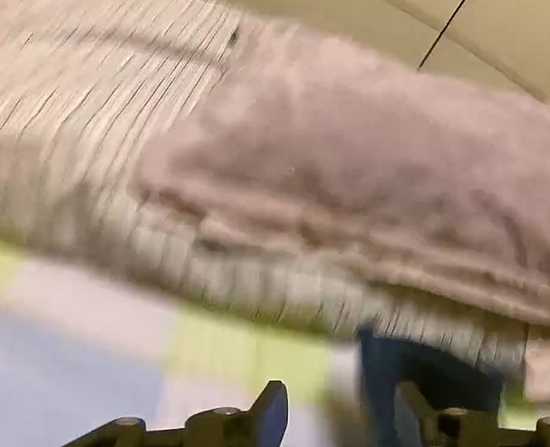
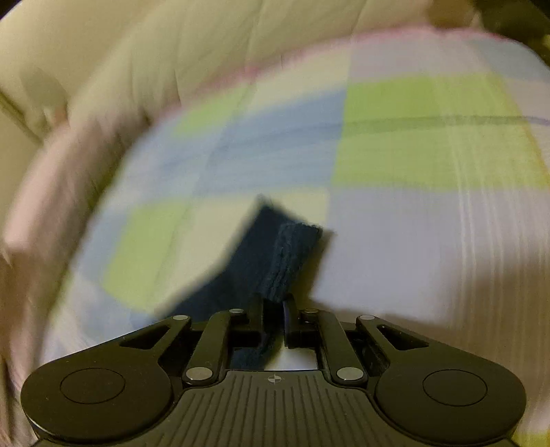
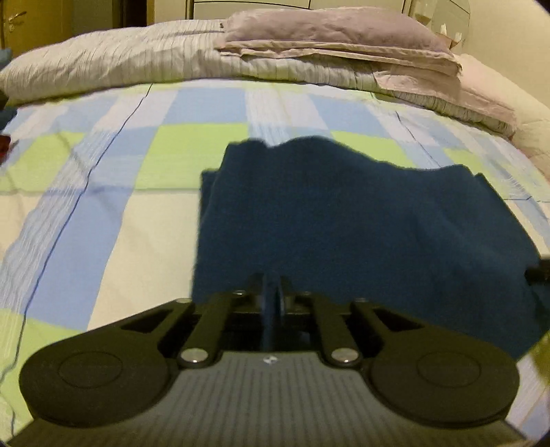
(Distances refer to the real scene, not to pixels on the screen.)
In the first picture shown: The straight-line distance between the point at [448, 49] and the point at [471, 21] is 0.17 m.
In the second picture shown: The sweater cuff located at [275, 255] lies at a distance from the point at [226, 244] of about 0.07 m.
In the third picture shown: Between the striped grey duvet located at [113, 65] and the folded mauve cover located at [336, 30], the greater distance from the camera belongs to the folded mauve cover.
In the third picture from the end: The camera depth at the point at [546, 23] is 1.58 m.
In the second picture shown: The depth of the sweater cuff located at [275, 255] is 0.14 m.
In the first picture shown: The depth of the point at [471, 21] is 1.65 m.
